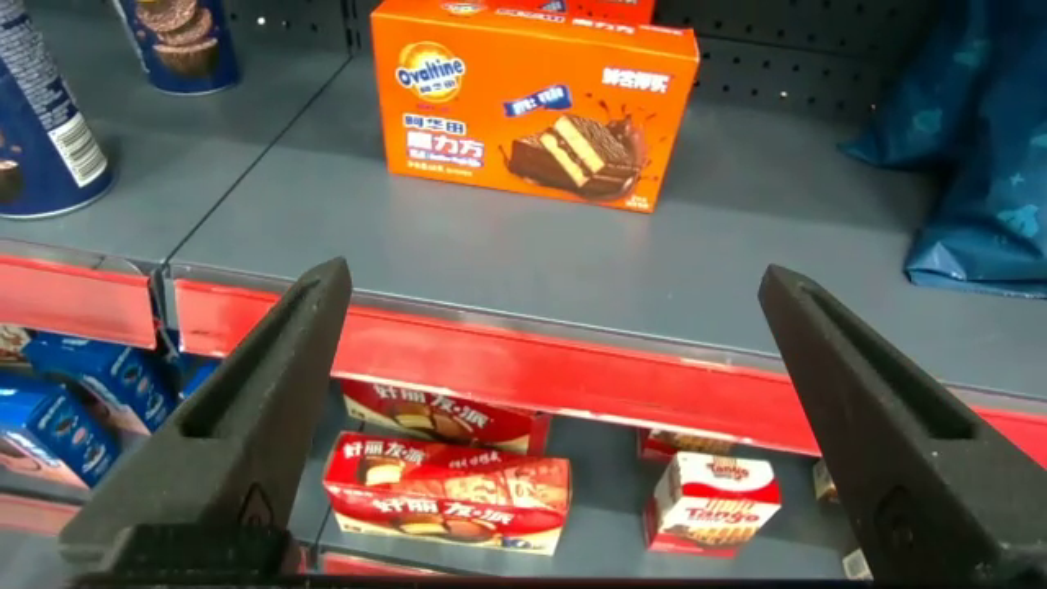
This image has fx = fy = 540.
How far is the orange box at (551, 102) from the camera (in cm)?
30.0
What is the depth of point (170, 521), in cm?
6.3
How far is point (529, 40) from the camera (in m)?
0.277
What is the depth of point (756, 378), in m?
0.269
